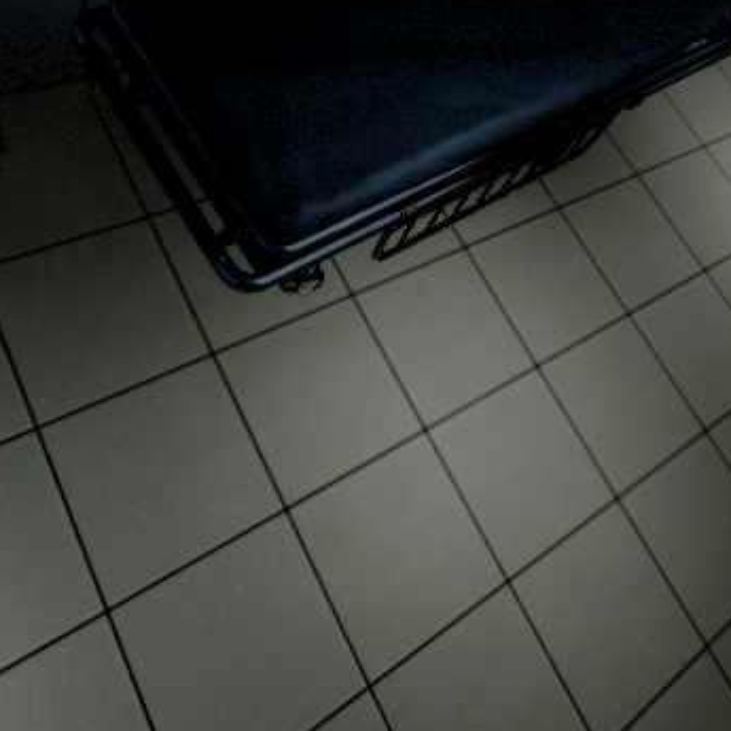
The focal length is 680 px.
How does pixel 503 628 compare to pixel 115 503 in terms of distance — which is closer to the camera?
pixel 115 503

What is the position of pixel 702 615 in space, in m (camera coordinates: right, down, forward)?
(1.09, 0.78, 2.34)

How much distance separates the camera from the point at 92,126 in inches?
85.6

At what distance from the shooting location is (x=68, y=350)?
6.47 feet

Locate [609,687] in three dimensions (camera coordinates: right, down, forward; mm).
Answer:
(722, 917, 2179)

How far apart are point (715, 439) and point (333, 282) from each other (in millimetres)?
1533

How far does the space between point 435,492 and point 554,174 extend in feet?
4.65

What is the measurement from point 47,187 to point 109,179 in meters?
0.18

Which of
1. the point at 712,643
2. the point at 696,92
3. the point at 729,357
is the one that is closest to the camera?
the point at 712,643

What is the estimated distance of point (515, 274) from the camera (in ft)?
8.25

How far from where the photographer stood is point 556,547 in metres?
2.25

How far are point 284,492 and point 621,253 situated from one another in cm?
165

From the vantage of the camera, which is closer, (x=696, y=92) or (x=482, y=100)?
(x=482, y=100)

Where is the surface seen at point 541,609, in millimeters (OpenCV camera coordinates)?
(531, 702, 2182)

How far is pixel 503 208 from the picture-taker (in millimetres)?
2589

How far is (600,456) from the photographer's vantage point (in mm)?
2398

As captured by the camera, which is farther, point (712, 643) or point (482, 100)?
point (712, 643)

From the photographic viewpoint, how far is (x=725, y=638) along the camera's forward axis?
234cm

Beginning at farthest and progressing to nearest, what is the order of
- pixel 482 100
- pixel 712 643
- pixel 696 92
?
1. pixel 696 92
2. pixel 712 643
3. pixel 482 100

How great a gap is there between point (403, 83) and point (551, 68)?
1.53 feet

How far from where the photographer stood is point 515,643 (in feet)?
6.99

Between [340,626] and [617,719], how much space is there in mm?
875

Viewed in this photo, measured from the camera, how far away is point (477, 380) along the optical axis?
92.0 inches
